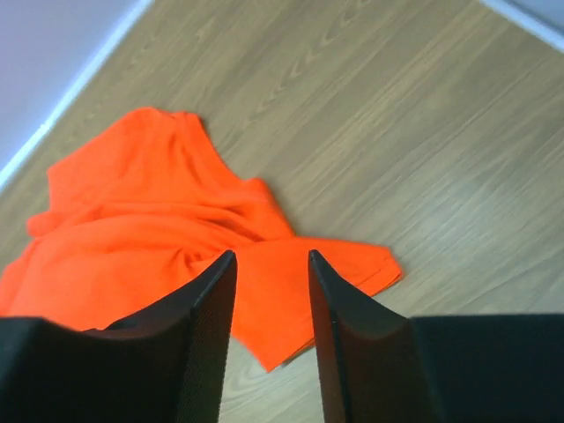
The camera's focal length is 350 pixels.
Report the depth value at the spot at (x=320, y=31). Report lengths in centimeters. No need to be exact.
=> 36 cm.
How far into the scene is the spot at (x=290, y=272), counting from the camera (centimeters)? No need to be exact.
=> 31 cm.
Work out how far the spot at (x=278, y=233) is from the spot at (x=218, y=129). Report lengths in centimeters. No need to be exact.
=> 16 cm.
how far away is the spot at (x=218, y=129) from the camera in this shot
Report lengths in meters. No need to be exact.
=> 0.40 m.
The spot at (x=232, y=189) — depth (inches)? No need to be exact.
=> 14 in.
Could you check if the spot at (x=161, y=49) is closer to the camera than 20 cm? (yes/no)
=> No.
